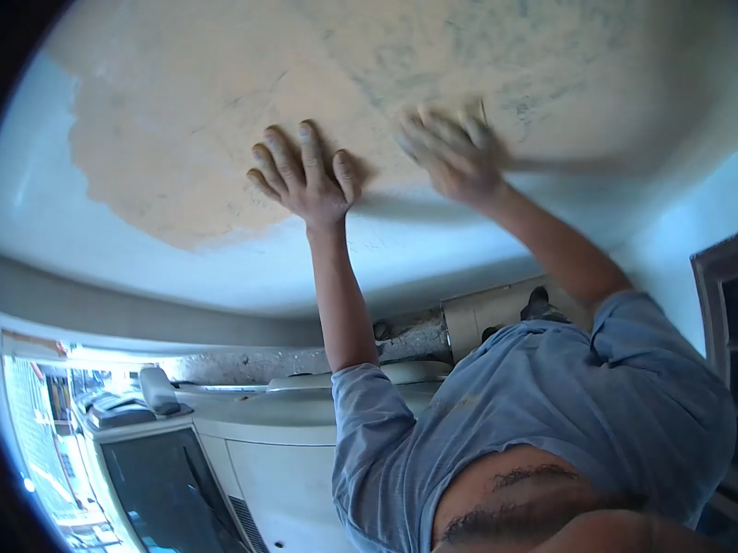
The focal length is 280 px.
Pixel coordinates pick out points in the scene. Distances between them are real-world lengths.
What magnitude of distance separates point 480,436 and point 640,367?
0.531ft

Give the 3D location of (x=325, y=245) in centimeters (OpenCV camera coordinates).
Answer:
(-5.8, -4.1, 37.3)

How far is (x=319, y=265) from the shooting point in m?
0.392

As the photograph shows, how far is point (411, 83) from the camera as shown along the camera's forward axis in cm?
20.6

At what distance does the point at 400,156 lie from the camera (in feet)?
1.017

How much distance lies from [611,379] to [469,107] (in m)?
0.291

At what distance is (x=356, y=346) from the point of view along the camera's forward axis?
0.407m

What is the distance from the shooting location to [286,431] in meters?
0.790

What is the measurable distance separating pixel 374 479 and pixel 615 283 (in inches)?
15.01

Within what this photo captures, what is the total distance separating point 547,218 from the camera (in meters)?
0.307

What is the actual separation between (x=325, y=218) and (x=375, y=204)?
0.105 metres

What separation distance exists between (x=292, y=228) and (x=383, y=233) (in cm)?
17.2

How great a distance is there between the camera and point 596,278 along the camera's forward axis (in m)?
0.280

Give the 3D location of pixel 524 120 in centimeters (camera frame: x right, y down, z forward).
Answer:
(17.2, -18.2, 25.2)

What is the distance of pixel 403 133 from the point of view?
266mm

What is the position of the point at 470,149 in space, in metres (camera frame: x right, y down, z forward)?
(0.108, -0.141, 0.275)

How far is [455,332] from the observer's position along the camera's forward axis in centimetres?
144.4
